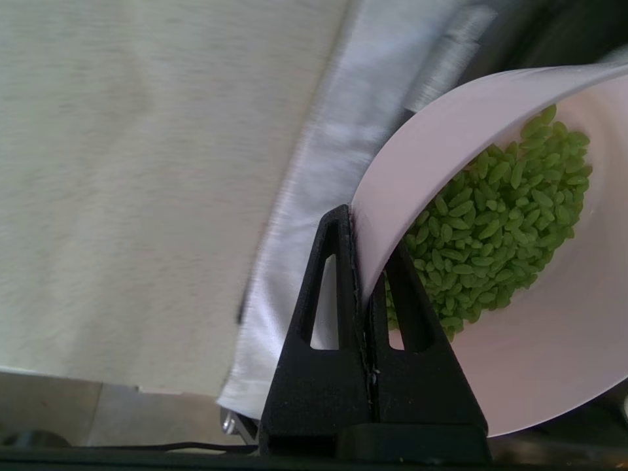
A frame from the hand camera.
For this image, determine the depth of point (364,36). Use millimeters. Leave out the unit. 338
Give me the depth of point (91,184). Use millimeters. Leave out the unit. 335
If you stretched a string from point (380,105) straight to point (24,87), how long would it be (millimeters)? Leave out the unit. 264
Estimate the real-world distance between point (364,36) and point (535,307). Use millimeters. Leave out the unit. 253
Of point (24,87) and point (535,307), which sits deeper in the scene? point (24,87)
